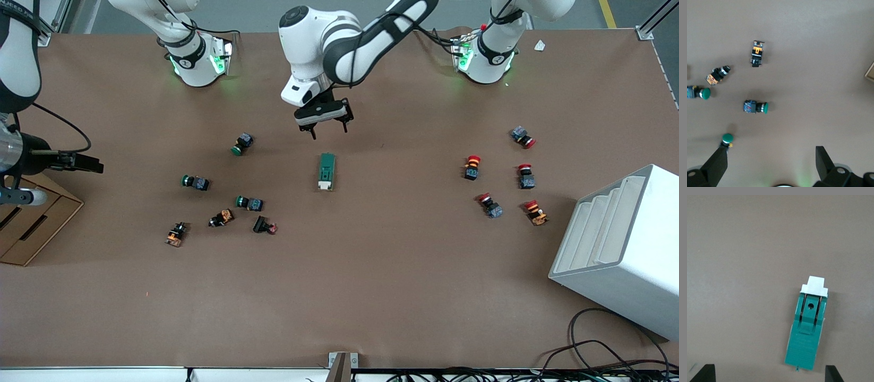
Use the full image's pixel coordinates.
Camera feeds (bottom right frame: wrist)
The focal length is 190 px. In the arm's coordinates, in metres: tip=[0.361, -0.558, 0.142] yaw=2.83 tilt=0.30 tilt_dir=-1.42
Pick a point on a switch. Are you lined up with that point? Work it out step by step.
Switch: at (807, 331)
Spot straight below the gripper: (786, 360)
Gap right in the picture ≈ 0.032 m
Gap up in the picture ≈ 0.042 m
Picture right, in the arm's axes = (cos(yaw), sin(yaw)) = (cos(2.83), sin(2.83)) = (-0.952, 0.307)
Picture up, in the arm's axes = (-sin(yaw), cos(yaw)) = (-0.307, -0.952)
Move = gap right × picture right + gap up × picture up = 0.032 × (-0.952, 0.307) + 0.042 × (-0.307, -0.952) = (-0.043, -0.030) m
Target = tip + move = (0.361, -0.558) + (-0.043, -0.030) = (0.318, -0.588) m
Distance to move = √((-0.043)² + (-0.030)²) = 0.052 m
Lined up (within 0.02 m)? 0.052 ≥ 0.02, so no
